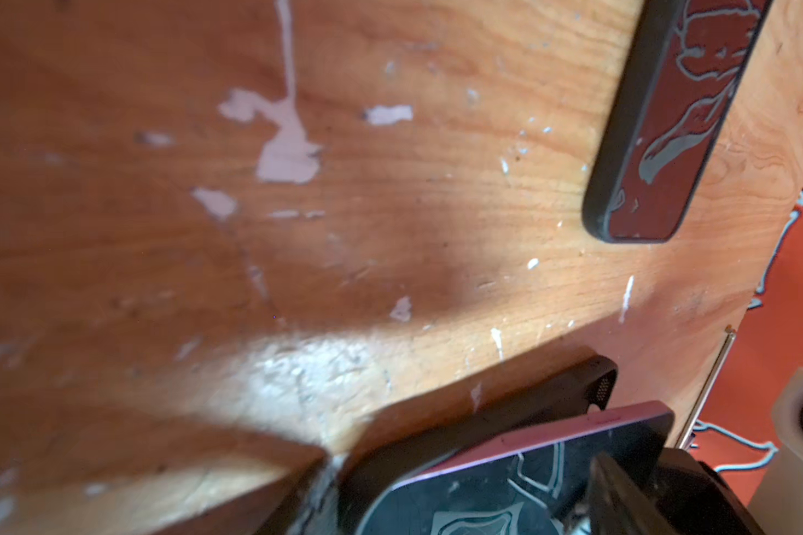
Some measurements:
[request] What is the remaining forward travel for the fingers to reach the phone at (460,530)?
[reply] 0.7 cm from the fingertips.
[request] How far should the fingers shift up or down, in the wrist frame, to be in line with the phone at (460,530)?
[reply] 3.3 cm down in the tool frame.
